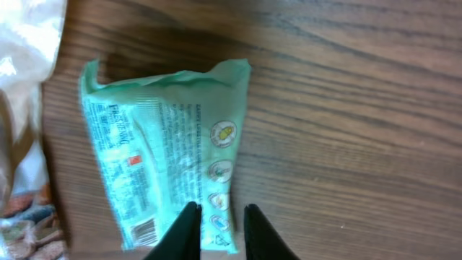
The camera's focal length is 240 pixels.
Prompt: Is the fingertip distance to the beige snack bag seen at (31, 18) shorter than 8 in? Format: JSON
Response: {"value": true}

Prompt: To get the tool pointing straight at the pale green packet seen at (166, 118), which way do I go and by how much in inches? Format: JSON Count left and up as positive.
Response: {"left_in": 1.0, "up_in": 1.3}

Prompt: Estimate the camera's range to the pale green packet. In inches, please. Format: JSON
Response: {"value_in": 3.9}

